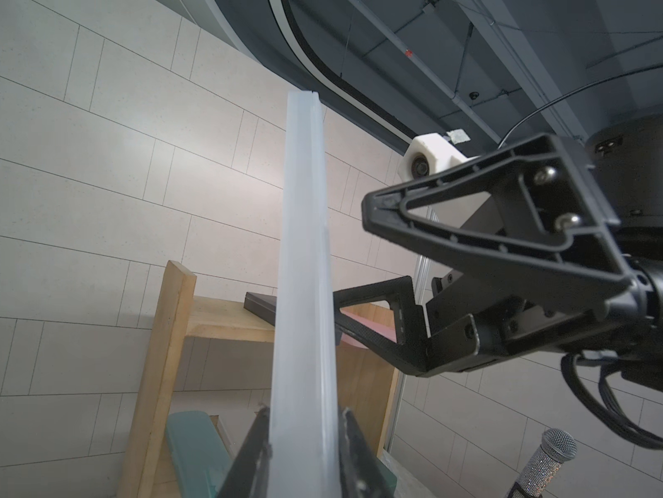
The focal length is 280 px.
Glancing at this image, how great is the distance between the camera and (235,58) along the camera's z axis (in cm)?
61.0

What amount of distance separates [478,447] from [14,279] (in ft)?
3.645

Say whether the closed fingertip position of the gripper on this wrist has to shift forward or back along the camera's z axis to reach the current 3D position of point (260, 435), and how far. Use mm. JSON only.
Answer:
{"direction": "back", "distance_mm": 18}

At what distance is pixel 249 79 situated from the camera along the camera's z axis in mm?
628

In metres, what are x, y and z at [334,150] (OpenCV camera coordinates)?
(0.003, -0.248, 0.772)

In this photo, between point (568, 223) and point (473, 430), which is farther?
point (473, 430)

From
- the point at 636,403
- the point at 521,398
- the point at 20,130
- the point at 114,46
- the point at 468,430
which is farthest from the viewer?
the point at 468,430

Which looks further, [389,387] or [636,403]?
[636,403]

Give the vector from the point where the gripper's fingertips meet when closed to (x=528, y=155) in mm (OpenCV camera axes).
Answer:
(95, -93, 41)

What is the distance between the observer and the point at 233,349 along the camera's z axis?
656mm

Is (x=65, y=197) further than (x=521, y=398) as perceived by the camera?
No

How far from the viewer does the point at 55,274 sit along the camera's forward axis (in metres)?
0.454

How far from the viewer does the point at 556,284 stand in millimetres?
107

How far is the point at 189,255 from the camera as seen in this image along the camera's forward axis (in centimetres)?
58.1

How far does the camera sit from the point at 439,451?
0.851m

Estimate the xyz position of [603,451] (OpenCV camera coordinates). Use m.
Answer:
(0.575, 0.404, 0.626)

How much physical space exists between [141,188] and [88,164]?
0.293 ft

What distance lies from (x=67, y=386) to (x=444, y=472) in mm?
980

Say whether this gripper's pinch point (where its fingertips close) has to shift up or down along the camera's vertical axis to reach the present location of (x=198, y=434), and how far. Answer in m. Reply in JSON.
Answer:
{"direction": "down", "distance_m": 0.222}

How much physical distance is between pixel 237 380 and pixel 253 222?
14.62 inches

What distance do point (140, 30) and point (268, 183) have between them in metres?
0.352

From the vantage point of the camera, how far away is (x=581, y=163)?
0.124m

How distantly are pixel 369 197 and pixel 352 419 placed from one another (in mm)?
79

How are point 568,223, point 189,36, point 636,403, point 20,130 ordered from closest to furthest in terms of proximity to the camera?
point 568,223 → point 20,130 → point 189,36 → point 636,403

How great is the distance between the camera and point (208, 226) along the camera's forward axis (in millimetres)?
600

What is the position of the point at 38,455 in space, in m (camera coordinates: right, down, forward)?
(-0.535, 0.350, 0.444)

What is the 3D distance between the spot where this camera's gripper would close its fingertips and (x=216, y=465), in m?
0.385
